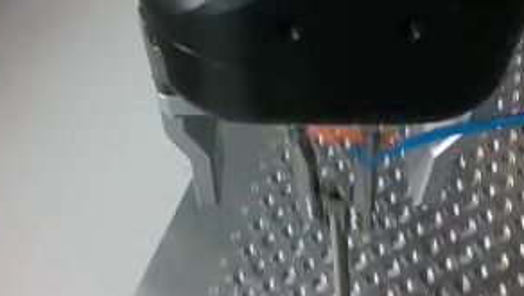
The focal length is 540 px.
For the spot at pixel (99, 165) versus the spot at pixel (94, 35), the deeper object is the spot at pixel (94, 35).
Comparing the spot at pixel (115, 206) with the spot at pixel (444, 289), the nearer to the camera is the spot at pixel (444, 289).
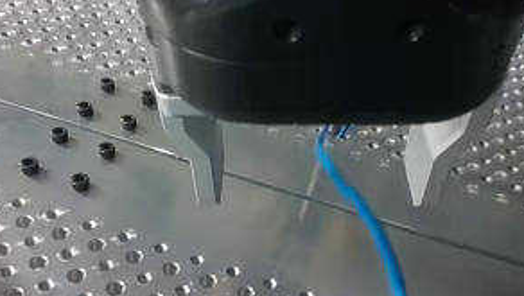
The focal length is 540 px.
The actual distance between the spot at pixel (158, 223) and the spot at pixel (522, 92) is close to 34 cm.
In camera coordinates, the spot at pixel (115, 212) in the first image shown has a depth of 130 cm.
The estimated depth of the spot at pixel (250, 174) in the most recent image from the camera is 34 cm.
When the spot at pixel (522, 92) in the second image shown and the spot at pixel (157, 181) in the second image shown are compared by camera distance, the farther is the spot at pixel (522, 92) in the second image shown.
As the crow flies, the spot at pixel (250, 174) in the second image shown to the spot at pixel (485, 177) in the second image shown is 17 cm.
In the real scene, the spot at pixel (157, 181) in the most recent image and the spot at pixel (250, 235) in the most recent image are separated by 7 cm, point to point.
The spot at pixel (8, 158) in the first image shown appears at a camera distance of 145 cm.
